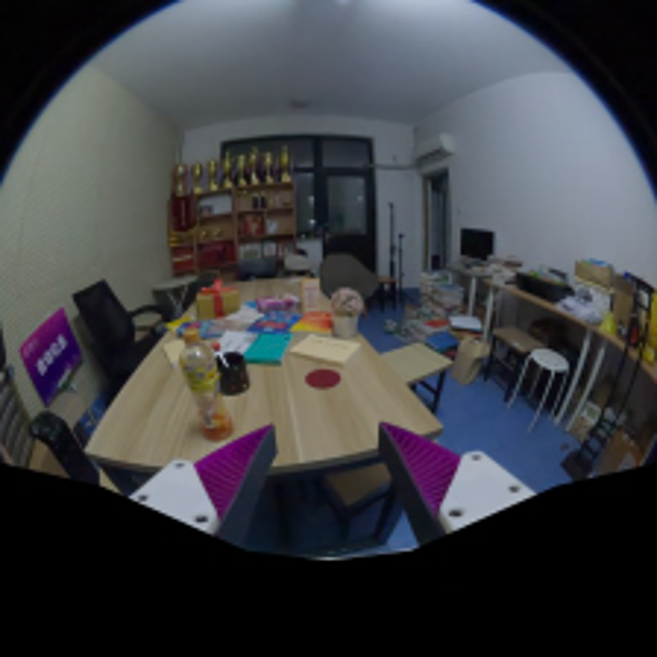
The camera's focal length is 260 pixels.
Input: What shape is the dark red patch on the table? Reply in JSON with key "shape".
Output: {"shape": "round"}
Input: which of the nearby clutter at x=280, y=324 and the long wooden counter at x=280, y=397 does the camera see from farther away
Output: The nearby clutter.
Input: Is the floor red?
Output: No, it's blue.
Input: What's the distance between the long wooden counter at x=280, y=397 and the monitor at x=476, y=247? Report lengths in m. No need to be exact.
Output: Around 3.0 m.
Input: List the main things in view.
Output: Table, bottle, black pen cup, papers, gift box, chairs, stools, trophies, shelves, monitor
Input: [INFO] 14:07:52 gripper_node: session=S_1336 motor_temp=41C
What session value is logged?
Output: S_1336
